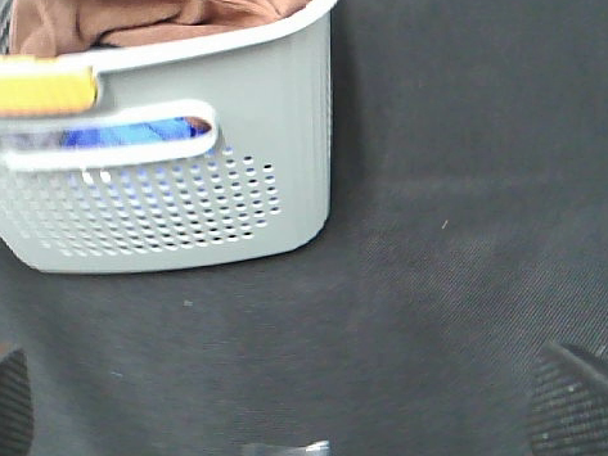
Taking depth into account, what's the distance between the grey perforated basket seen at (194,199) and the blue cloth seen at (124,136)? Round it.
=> 6 cm
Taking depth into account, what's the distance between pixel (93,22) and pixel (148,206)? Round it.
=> 19 cm
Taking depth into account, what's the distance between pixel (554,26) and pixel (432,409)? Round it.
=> 37 cm
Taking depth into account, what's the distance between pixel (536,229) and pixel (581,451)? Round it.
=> 35 cm
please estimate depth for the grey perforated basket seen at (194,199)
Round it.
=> 37 cm
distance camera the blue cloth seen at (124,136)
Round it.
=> 34 cm
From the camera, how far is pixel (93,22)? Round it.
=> 48 cm
